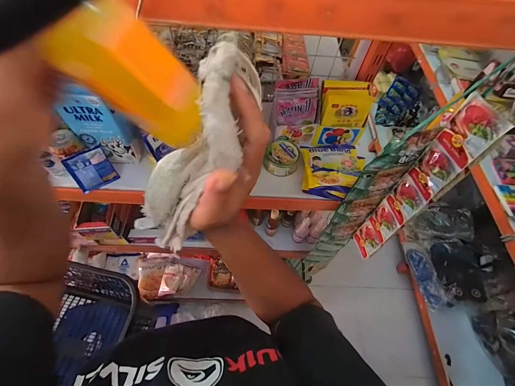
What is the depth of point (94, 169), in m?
0.51
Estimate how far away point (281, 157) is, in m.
0.57
